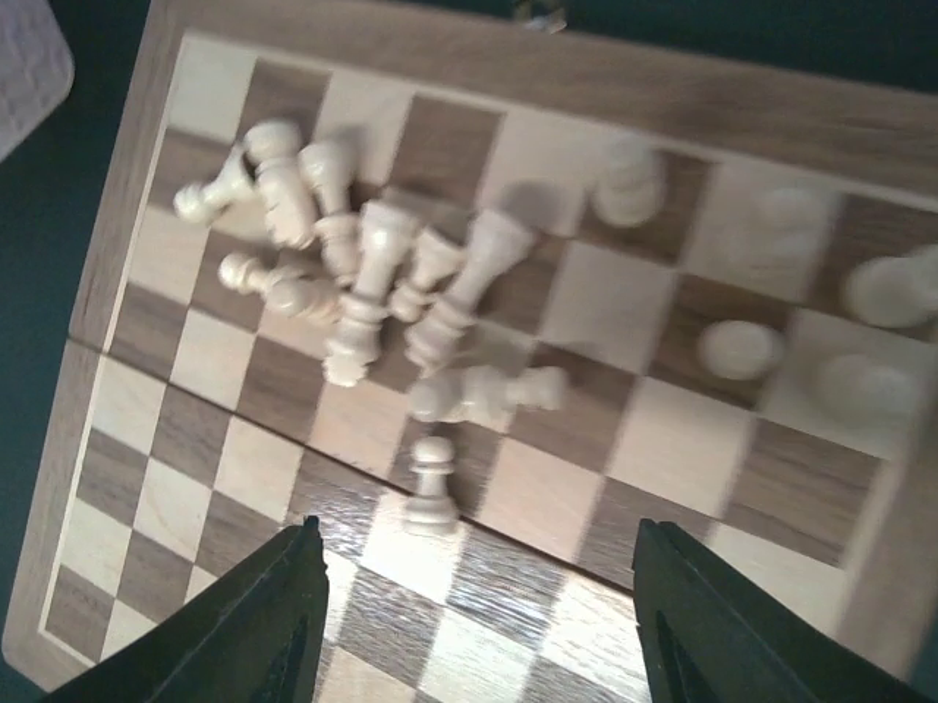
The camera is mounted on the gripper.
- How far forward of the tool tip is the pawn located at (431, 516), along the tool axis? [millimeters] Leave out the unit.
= 54
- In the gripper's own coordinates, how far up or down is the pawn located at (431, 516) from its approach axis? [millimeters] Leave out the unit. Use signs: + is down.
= 41
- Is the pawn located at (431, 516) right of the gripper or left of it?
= left
